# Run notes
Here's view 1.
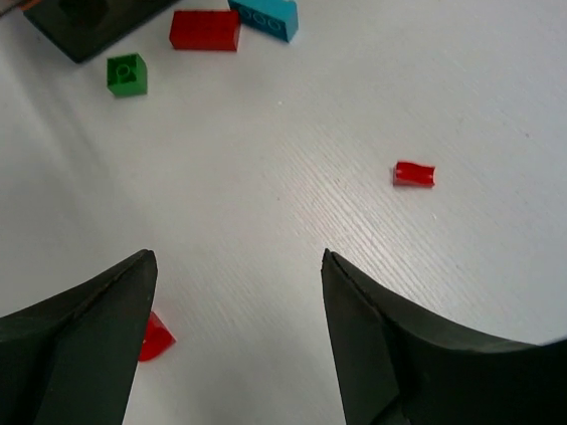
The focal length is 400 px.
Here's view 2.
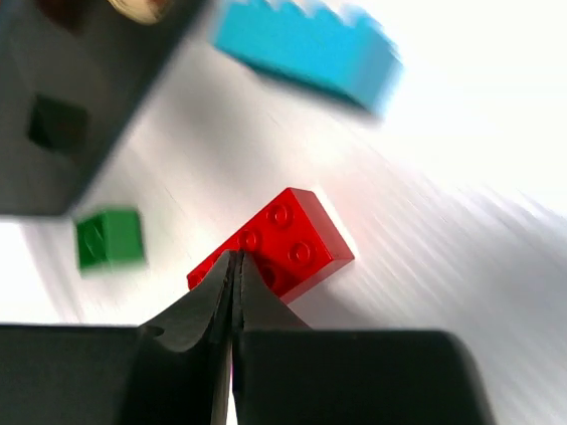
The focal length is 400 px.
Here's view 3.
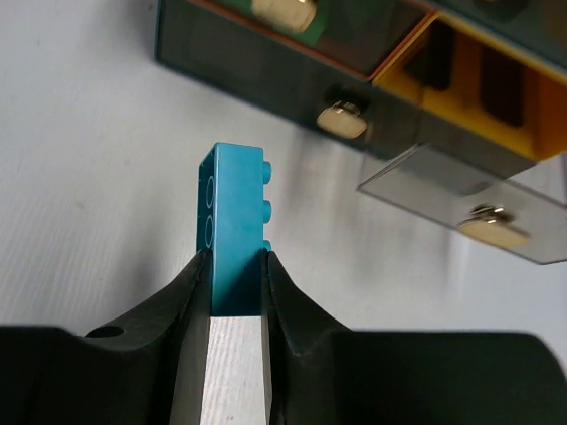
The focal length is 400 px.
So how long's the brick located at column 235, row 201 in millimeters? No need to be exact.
62 millimetres.
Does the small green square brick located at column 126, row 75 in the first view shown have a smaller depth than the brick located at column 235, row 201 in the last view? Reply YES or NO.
NO.
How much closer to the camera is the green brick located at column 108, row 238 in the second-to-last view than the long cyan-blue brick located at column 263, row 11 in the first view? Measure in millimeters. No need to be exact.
147 millimetres.
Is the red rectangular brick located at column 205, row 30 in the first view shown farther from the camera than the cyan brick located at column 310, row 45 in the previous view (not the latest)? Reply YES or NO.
YES.
